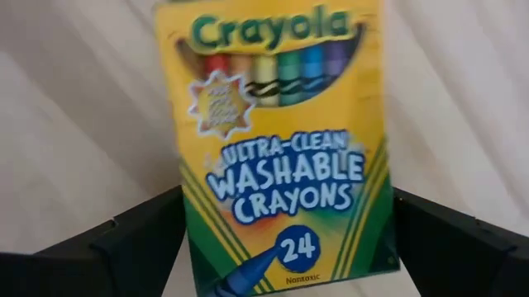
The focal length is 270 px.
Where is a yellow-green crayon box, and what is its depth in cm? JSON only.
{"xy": [281, 141], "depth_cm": 8.2}
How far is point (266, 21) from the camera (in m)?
0.080
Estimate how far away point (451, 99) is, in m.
0.112
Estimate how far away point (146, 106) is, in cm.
10.4
